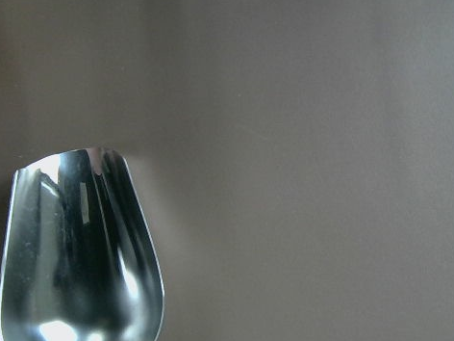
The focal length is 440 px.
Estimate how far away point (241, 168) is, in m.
0.292
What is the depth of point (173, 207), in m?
0.292
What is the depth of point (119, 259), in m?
0.270
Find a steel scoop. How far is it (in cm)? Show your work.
Location: (82, 297)
Endpoints: (1, 279), (161, 286)
Apparent size = sqrt((161 - 1)^2 + (286 - 279)^2) = 160 px
Actual size ≈ 9.1 cm
Distance = focal length * actual size / apparent size = 440 * 9.1 / 160 = 25.0 cm
